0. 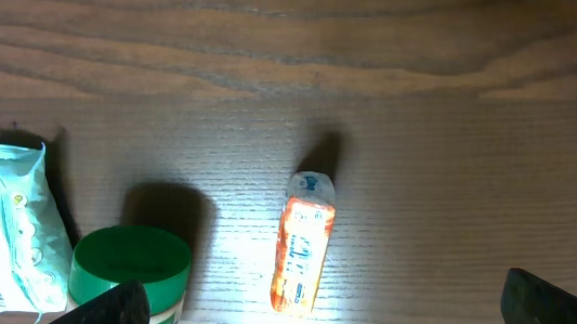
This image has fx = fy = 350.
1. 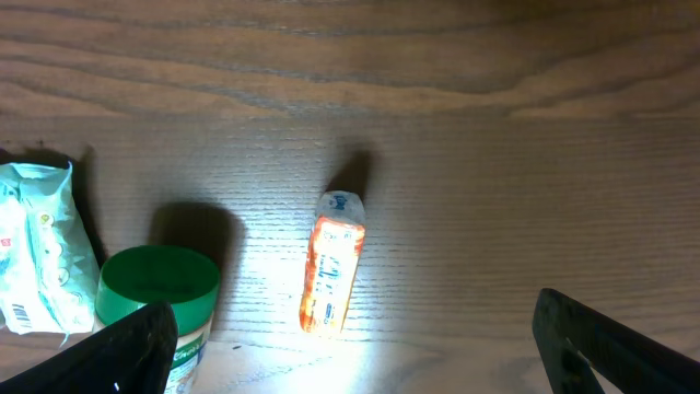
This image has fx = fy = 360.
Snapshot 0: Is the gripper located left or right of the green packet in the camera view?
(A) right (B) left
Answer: A
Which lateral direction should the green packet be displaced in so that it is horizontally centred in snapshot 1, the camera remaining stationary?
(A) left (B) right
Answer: B
